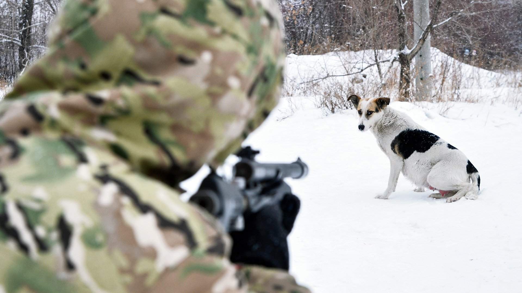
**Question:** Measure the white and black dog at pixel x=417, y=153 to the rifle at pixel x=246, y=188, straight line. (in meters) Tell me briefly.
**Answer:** About 2.2 metres.

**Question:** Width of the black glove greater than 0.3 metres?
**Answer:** nope

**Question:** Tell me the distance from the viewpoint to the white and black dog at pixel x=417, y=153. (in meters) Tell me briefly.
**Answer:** Depth: 3.2 metres.

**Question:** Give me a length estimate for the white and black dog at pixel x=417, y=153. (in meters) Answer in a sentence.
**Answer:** I'd say 0.9 metres.

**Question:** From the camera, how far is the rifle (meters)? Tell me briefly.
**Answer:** 1.2 metres from the camera.

